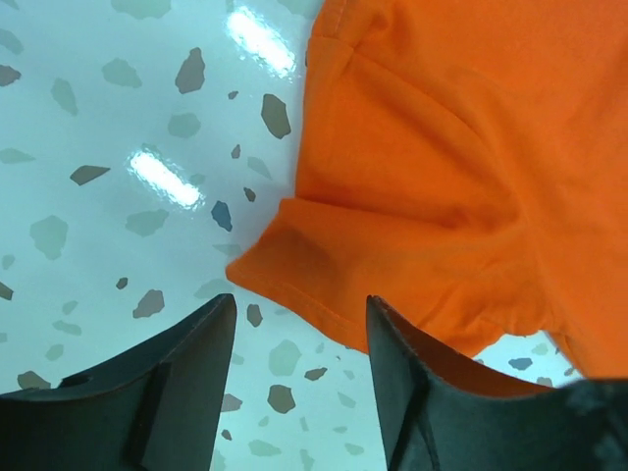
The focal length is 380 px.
What direction, left or right, puts the gripper in line with the cloth @ (463, 169)? Answer in a sentence. Pretty sure it's right.
Forward distance along the tool axis, fingertips to the cloth @ (463, 169)? Answer in a sentence. I'd say 0.08m.
